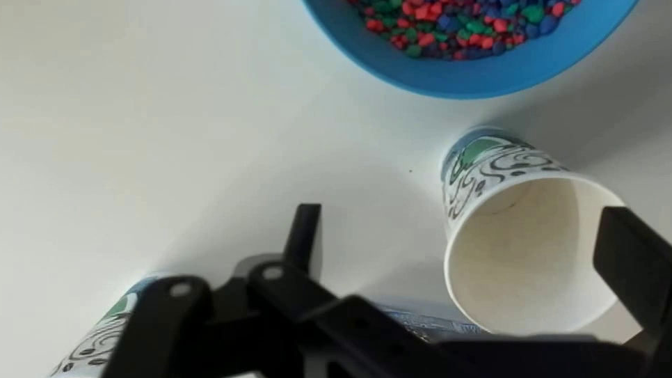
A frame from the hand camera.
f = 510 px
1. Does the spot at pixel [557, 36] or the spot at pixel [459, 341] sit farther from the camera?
That would be the spot at pixel [557, 36].
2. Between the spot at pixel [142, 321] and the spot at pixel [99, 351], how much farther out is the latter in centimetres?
19 cm more distance.
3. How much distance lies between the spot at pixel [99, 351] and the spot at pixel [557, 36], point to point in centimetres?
About 29 cm, straight-line.
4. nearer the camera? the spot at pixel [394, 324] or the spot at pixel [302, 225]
The spot at pixel [394, 324] is closest.
